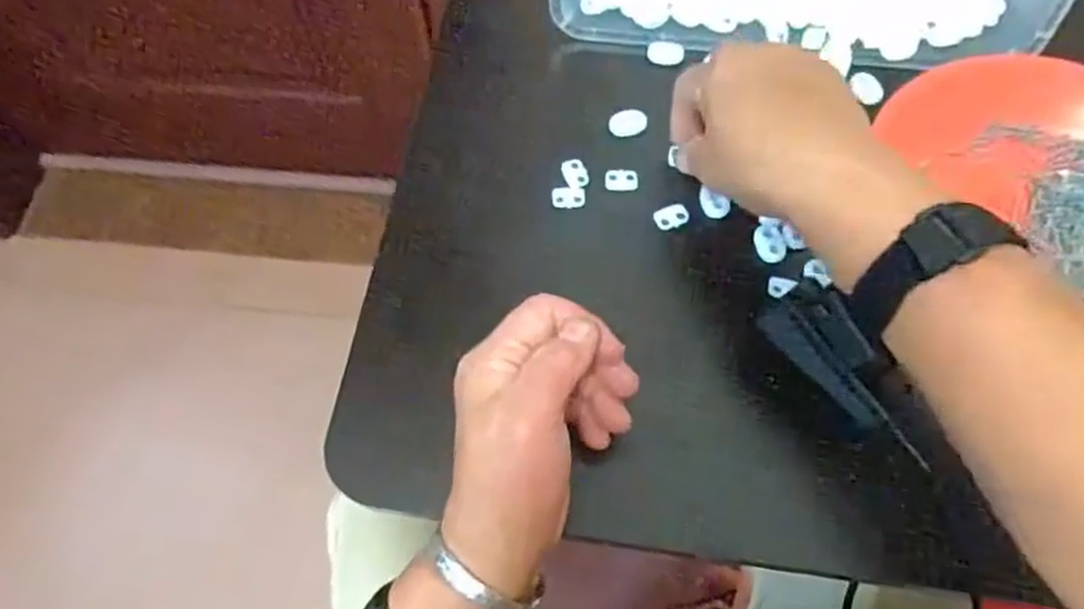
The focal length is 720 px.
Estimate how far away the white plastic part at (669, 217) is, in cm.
41.1
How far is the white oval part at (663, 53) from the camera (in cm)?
46.1
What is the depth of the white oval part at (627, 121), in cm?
43.7
